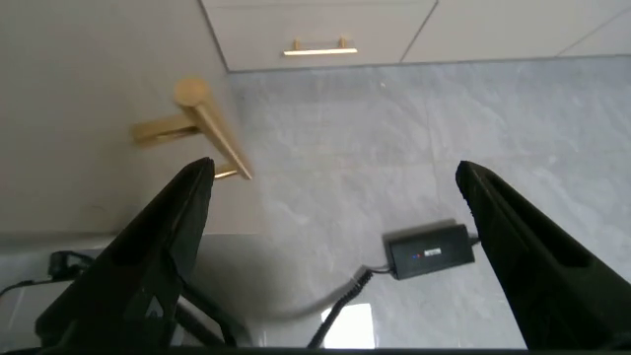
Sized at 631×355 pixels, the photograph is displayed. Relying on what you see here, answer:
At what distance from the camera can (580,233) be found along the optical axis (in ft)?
3.03

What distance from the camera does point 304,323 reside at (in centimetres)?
79.1

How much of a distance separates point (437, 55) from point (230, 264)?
684mm

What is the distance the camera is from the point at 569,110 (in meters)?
0.96

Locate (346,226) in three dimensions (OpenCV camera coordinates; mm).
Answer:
(86, 121, 825)

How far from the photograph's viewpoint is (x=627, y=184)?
94.6 cm

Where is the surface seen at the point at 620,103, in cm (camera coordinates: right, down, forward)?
(94.1, -23.3, 98.2)

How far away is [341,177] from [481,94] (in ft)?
1.63

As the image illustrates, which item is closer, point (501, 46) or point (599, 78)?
point (501, 46)

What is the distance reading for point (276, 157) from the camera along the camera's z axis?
84.5 cm

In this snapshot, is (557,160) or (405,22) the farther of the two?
(557,160)

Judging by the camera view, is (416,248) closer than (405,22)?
No

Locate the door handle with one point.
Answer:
(212, 133)

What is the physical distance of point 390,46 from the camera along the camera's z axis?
0.66m

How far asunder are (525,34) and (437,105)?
0.27 metres

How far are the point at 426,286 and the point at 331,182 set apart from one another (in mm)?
354

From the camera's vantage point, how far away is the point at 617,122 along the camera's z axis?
973mm

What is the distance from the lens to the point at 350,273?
804mm
